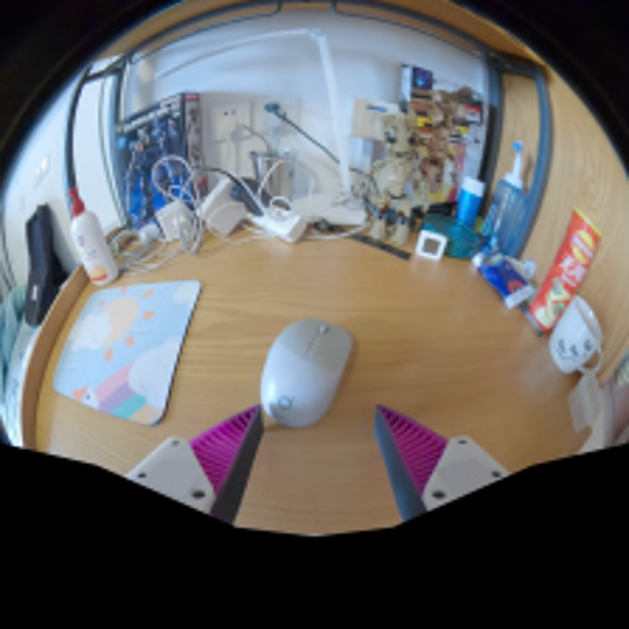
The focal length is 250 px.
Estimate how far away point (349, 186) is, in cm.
41.8
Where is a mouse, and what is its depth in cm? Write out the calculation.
Position in the image: (304, 369)
Edges: (269, 361), (338, 384)
Apparent size = √((338 - 269)² + (384 - 361)²) = 73 px
True size ≈ 6.1 cm
Depth = focal length · true size / apparent size = 250 · 6.1 / 73 = 20.9 cm
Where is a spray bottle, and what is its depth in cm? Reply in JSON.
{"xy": [504, 223], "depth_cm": 35.1}
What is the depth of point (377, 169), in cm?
37.6
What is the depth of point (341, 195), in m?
0.444
